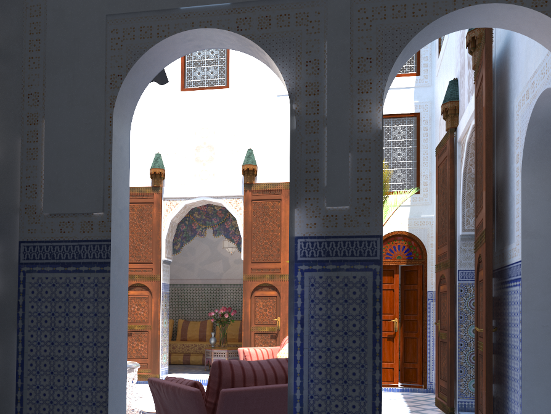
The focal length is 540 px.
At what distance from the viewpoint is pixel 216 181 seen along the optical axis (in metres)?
7.00

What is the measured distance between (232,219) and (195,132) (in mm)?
1189

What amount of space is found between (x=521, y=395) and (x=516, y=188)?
1.08 m

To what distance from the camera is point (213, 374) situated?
8.50ft

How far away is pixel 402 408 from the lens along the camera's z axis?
4.97 meters

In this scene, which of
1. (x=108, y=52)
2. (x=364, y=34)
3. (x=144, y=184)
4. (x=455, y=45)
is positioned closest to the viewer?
(x=364, y=34)

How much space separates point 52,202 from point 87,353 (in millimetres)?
615

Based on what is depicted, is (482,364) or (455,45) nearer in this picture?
(482,364)

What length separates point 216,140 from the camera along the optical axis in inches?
279

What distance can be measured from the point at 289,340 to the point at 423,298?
4.93 metres

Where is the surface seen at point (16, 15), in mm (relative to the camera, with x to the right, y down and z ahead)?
(-1063, -774, 2378)

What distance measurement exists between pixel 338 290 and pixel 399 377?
5.44 metres

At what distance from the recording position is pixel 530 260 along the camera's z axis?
273 cm

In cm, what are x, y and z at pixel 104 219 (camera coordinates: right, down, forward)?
(-67, 5, 213)

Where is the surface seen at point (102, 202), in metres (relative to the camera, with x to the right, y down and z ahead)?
(-0.68, -0.01, 2.14)

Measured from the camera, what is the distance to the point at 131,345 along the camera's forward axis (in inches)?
263

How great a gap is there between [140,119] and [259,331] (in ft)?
10.5

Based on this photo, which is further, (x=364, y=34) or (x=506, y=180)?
(x=506, y=180)

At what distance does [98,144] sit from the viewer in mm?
2185

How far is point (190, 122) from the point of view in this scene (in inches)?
284

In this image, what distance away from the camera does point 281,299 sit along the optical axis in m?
6.50

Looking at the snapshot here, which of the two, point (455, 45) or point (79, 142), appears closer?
point (79, 142)

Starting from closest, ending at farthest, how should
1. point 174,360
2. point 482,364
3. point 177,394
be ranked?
point 177,394 → point 482,364 → point 174,360
